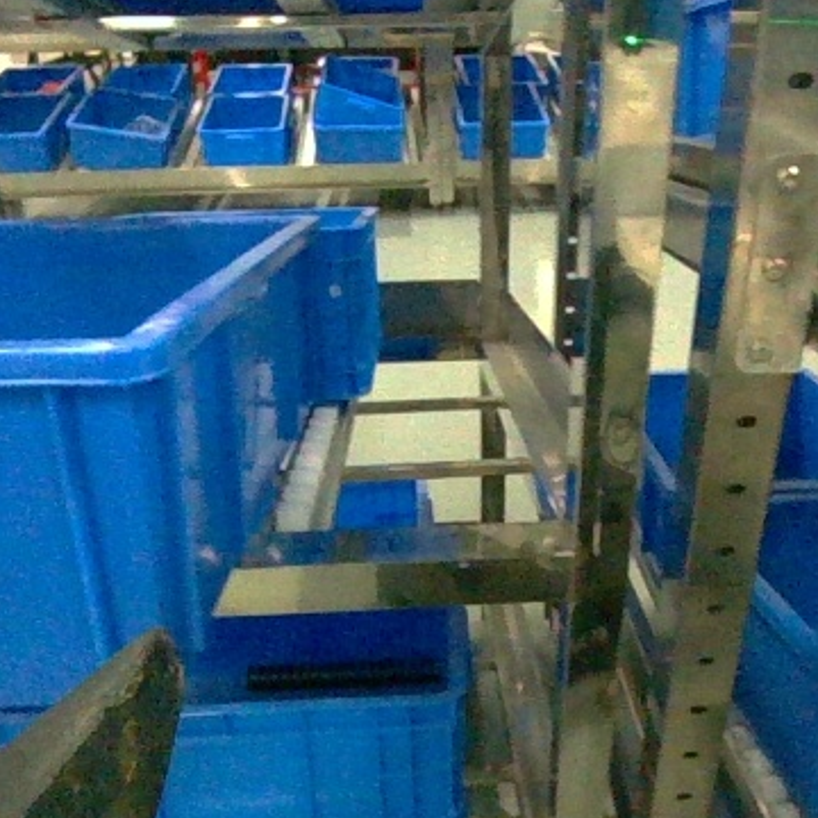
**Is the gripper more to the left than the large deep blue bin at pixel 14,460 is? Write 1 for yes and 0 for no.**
0

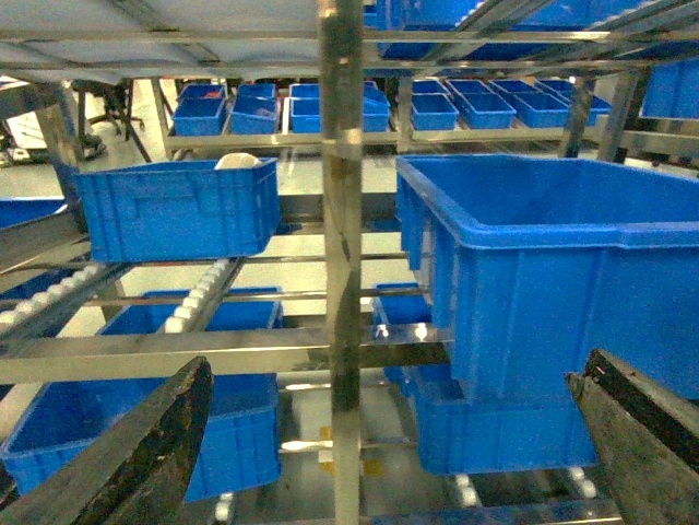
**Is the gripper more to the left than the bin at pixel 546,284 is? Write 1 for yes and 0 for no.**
1

